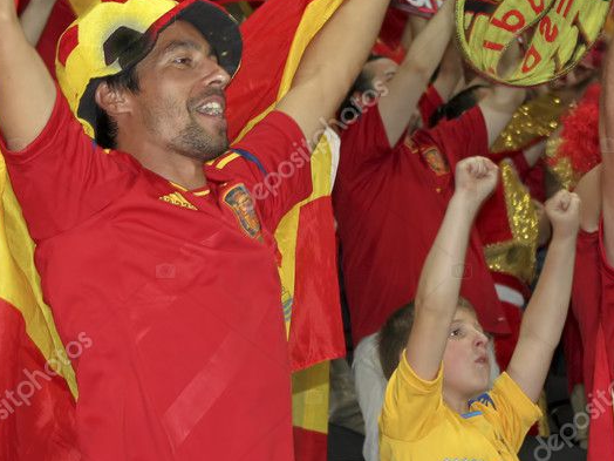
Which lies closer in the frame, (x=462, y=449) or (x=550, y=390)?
(x=462, y=449)

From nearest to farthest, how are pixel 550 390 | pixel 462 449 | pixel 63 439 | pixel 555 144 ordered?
pixel 63 439 → pixel 462 449 → pixel 555 144 → pixel 550 390

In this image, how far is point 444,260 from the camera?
11.2 ft

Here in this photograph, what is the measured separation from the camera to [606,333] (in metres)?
3.01

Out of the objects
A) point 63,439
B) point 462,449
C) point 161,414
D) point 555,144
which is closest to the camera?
point 161,414

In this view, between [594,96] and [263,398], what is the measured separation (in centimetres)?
230

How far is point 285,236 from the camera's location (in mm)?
3191

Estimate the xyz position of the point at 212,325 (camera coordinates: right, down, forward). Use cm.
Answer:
(-16, 16, 248)

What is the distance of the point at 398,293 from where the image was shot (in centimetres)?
469

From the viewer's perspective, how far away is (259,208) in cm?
287

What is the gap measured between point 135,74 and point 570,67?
3.70ft

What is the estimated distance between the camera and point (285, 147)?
2.95 m

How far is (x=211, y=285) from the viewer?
2.52 meters

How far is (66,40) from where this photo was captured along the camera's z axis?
2914 millimetres

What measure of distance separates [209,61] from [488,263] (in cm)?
275

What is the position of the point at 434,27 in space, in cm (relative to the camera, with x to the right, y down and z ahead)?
(41, -65, 472)

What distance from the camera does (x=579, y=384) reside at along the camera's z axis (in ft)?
16.5

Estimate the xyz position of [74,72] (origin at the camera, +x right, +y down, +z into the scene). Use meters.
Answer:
(-0.46, -0.31, 2.86)

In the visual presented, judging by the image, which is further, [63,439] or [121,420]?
[63,439]

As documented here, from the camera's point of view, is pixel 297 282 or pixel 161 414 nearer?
pixel 161 414

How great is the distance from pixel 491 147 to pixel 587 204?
2.30m

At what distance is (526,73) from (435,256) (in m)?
0.48

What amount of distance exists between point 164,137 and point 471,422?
125cm
